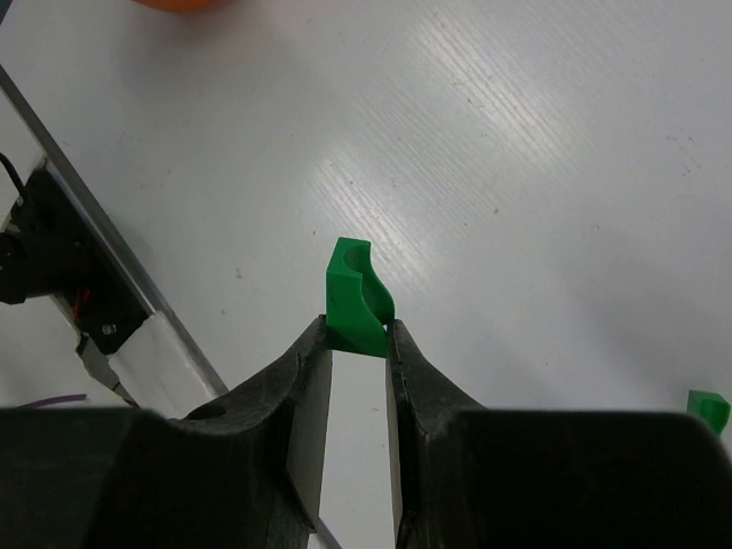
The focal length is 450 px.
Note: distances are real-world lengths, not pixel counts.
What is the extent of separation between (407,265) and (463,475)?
0.305 meters

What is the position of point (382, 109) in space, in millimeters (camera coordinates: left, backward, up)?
(-5, -330, 120)

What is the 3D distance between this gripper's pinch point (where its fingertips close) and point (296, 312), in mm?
233

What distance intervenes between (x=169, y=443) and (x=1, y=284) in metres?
0.445

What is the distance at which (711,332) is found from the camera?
26.9 cm

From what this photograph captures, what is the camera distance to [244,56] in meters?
0.368

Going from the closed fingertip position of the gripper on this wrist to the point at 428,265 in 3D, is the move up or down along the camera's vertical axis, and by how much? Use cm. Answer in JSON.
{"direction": "up", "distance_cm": 2.3}

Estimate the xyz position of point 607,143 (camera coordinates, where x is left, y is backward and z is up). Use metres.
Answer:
(-0.146, -0.279, 0.080)

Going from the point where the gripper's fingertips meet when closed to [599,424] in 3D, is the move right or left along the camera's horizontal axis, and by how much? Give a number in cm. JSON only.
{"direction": "right", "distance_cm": 2.2}

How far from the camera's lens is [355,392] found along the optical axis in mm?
85

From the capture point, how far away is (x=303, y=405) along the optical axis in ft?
0.257

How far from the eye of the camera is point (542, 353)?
306 millimetres

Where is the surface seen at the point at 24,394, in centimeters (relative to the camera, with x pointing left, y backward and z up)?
(41.7, -52.8, -14.5)

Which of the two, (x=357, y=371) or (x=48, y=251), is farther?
(x=48, y=251)

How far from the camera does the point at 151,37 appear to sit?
1.316 feet

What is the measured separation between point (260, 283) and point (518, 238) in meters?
0.214

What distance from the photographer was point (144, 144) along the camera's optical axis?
0.416 meters

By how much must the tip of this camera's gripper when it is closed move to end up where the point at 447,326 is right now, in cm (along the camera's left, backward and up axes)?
(-5.8, -17.9, -2.1)

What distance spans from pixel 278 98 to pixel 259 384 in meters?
0.321

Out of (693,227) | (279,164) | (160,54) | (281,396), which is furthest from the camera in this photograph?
(160,54)

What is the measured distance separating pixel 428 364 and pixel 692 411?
0.256m

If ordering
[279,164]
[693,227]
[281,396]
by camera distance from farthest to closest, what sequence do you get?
[279,164]
[693,227]
[281,396]

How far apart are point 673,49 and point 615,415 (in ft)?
1.019

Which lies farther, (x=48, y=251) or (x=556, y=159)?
(x=48, y=251)

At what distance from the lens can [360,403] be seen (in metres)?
0.080

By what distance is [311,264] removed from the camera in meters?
0.364

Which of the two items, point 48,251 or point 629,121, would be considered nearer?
point 629,121
